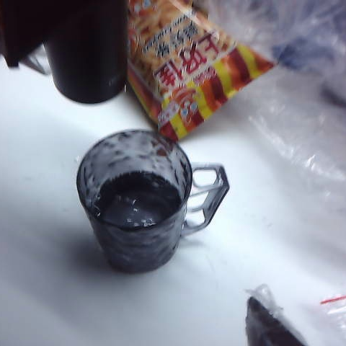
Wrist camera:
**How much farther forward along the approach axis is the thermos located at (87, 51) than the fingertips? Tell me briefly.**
About 6.5 inches along the axis.

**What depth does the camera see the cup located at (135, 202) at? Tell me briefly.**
11.8 inches or so.

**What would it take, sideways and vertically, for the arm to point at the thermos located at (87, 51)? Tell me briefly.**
Move 1.4 inches to the left and 1.4 inches up.

